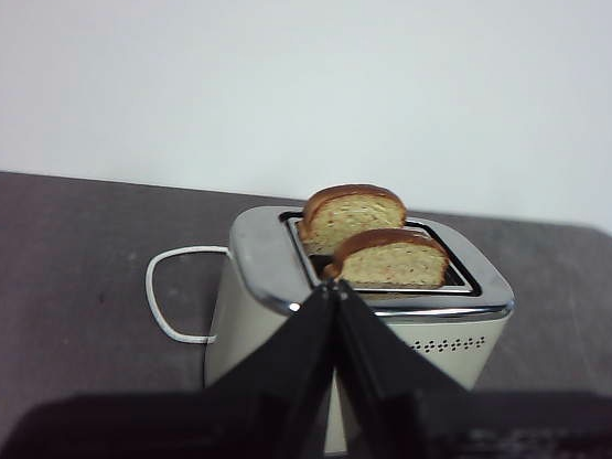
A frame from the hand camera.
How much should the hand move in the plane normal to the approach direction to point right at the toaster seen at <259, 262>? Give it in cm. 5.8 centimetres left, then 11.6 centimetres down
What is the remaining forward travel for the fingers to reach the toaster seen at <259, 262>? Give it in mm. Approx. 237 millimetres
